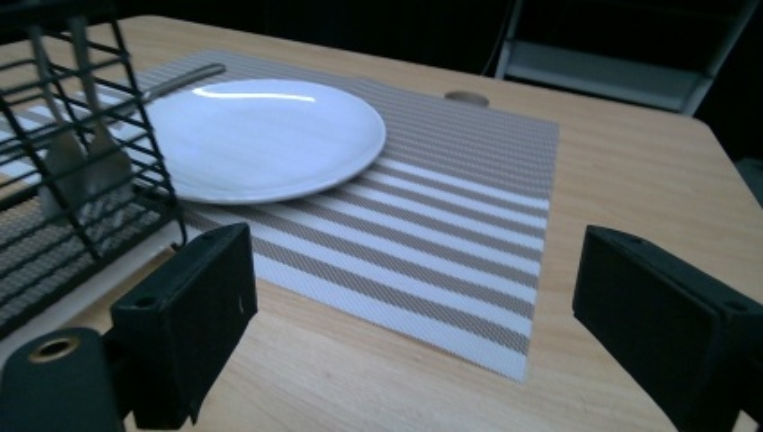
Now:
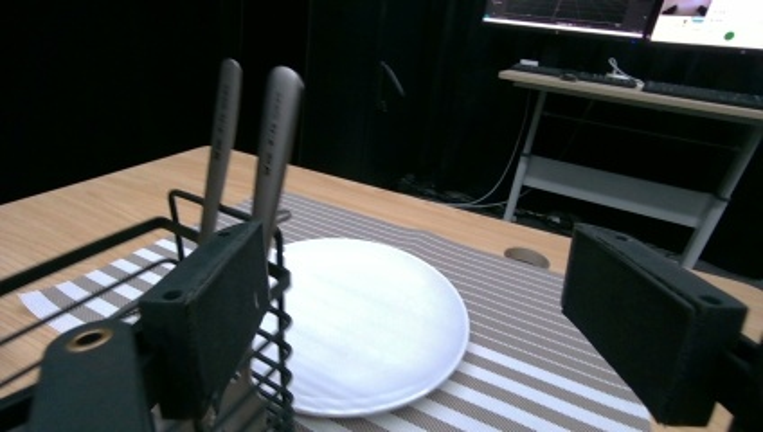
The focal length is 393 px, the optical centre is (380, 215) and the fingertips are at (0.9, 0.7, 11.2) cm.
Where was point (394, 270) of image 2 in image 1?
[318, 104]
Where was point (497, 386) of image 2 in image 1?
[401, 187]
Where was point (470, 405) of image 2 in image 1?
[369, 200]
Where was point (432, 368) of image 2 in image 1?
[331, 171]
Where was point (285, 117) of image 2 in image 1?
out of view
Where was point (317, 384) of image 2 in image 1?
[203, 180]
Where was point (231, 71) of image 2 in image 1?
out of view
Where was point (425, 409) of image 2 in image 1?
[321, 203]
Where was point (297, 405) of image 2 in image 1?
[180, 193]
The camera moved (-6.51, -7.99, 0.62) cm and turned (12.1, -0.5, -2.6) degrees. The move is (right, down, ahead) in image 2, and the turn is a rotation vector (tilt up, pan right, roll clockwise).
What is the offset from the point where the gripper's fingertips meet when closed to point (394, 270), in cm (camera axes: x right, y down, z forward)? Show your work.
In image 1: (318, 104)
Lens distortion: small
Without the rotation = (318, 104) rotated by (-12.1, 0.5, 2.6) degrees = (327, 187)
Parallax in y = 187 - 270 = -83 px
Pixels from centre = 187 - 215 = -28 px
Depth = (focal length · move down - pixels from centre · move ahead) / parallax = (393 · (-7.99) - (-28) · 0.62) / (-83) = (-3140.07 - (-17.36)) / (-83) = -3122.71 / (-83) = 37.6 cm
Right of the camera = (x - centre x) · depth / focal length = (394 - 380) · 37.6 / 393 = 1.3 cm
Down from the camera = (y - centre y) · depth / focal length = (270 - 215) · 37.6 / 393 = 5.3 cm
From the fingertips = (right, down, depth) - fingertips = (1.3, 5.3, 37.6) - (0.9, 0.7, 11.2) = (0.4, 4.6, 26.4) cm
Is that point where the fingertips would close? no
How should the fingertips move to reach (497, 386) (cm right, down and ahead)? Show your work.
In image 1: (401, 187)
Lens distortion: small
Without the rotation = (401, 187) rotated by (-12.1, 0.5, 2.6) degrees = (404, 271)
Parallax in y = 271 - 386 = -115 px
Pixels from centre = 271 - 215 = 56 px
Depth = (focal length · move down - pixels from centre · move ahead) / parallax = (393 · (-7.99) - 56 · 0.62) / (-115) = (-3140.07 - 34.72) / (-115) = -3174.79 / (-115) = 27.6 cm
Right of the camera = (x - centre x) · depth / focal length = (497 - 380) · 27.6 / 393 = 8.2 cm
Down from the camera = (y - centre y) · depth / focal length = (386 - 215) · 27.6 / 393 = 12.0 cm
From the fingertips = (right, down, depth) - fingertips = (8.2, 12.0, 27.6) - (0.9, 0.7, 11.2) = (7.3, 11.3, 16.4) cm
Is that point where the fingertips would close? no
